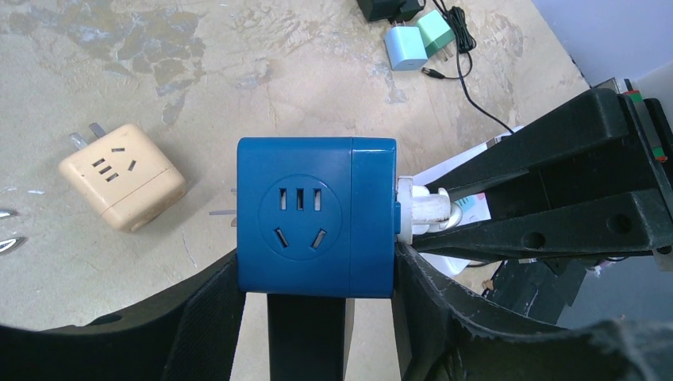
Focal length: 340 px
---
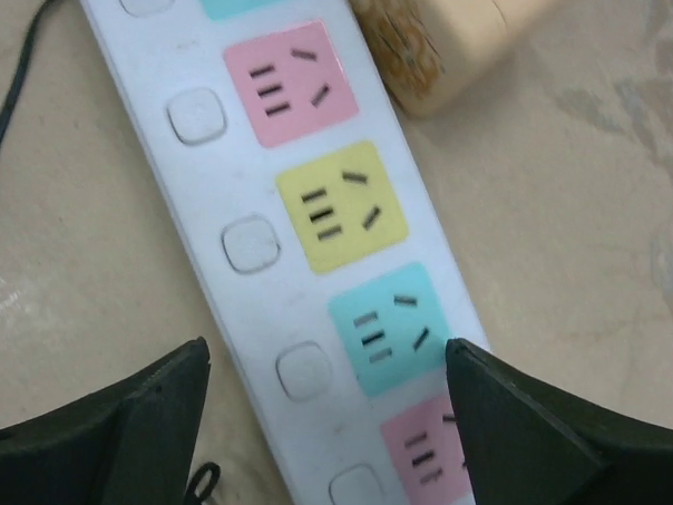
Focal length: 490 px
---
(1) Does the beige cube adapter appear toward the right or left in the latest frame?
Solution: right
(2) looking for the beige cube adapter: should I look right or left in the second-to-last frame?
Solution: left
